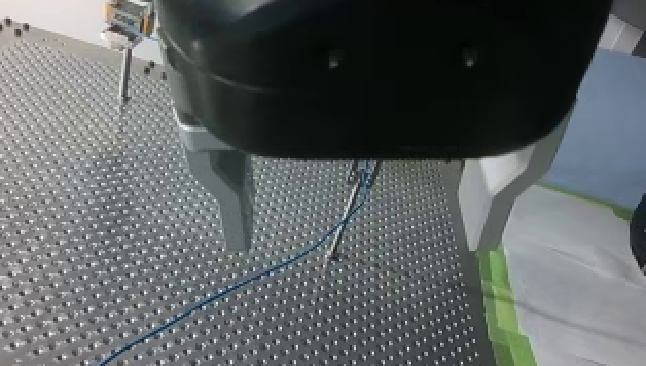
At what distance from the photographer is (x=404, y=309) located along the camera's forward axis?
0.71m

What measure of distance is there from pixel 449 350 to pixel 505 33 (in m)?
0.64

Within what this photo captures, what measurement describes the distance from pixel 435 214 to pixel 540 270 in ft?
0.54

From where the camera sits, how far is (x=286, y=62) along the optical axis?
0.09m

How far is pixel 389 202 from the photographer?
0.91m

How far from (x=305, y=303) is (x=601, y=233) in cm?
60.6

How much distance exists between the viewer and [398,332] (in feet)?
2.22

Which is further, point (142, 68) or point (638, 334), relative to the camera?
point (142, 68)

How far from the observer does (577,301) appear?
0.85 m

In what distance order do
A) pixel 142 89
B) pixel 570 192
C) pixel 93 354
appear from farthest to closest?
pixel 570 192, pixel 142 89, pixel 93 354

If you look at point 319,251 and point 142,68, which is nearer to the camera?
point 319,251

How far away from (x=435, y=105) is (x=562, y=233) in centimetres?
97.6

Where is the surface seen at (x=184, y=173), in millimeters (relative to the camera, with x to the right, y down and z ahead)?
(-182, -12, 819)

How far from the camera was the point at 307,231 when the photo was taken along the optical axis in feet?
2.58

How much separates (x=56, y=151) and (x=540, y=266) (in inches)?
26.27

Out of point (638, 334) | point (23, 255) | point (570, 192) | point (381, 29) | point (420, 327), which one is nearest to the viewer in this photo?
point (381, 29)

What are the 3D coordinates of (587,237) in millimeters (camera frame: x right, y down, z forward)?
(423, 88, 1010)

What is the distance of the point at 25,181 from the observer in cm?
70.8

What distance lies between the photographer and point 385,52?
8.5 centimetres

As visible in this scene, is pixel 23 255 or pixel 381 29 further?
pixel 23 255

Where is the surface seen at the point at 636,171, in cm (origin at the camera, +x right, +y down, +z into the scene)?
(61.1, -2.1, 123.8)

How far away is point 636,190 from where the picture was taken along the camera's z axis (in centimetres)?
120.4

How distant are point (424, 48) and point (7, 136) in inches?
31.41
